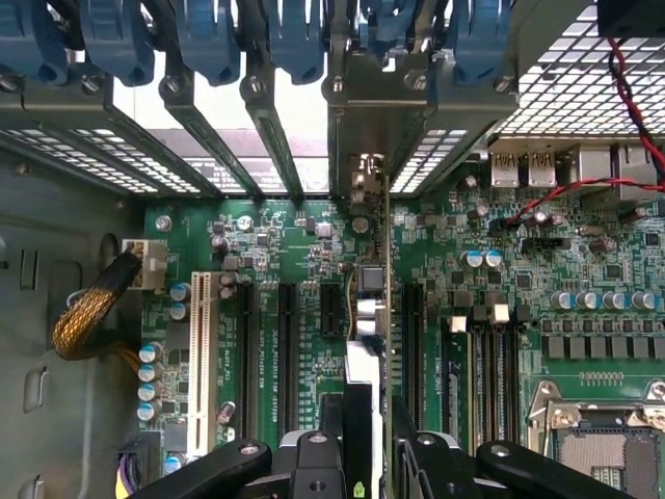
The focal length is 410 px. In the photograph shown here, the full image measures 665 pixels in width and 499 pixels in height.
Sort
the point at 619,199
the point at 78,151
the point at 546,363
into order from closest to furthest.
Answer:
1. the point at 78,151
2. the point at 619,199
3. the point at 546,363

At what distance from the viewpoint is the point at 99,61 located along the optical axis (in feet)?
0.299

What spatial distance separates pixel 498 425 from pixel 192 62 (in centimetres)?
20.2

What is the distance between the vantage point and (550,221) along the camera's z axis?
0.199 metres

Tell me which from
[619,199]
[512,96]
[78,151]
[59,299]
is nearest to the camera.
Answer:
[512,96]

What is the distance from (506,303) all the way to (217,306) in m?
0.142

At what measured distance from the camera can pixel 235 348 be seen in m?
0.204

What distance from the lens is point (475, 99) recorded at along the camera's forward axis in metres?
0.101

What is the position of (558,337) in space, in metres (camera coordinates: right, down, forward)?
(0.111, 0.041, 0.199)

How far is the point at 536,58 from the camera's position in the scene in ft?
0.356

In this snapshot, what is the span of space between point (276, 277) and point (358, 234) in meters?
0.047

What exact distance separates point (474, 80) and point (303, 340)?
0.476 ft

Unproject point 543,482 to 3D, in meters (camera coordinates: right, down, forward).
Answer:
(0.042, 0.045, 0.080)

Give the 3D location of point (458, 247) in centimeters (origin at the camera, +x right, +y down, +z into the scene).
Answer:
(6.5, -0.3, 20.8)

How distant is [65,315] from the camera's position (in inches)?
5.45

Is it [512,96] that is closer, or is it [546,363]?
[512,96]

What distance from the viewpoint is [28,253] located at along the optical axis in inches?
5.55

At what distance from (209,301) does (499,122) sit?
145mm

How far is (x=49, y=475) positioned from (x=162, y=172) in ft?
0.401

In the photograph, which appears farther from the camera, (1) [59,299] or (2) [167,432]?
(2) [167,432]

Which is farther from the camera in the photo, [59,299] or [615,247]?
[615,247]

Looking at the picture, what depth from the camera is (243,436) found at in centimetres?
20.1

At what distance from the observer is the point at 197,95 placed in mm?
103
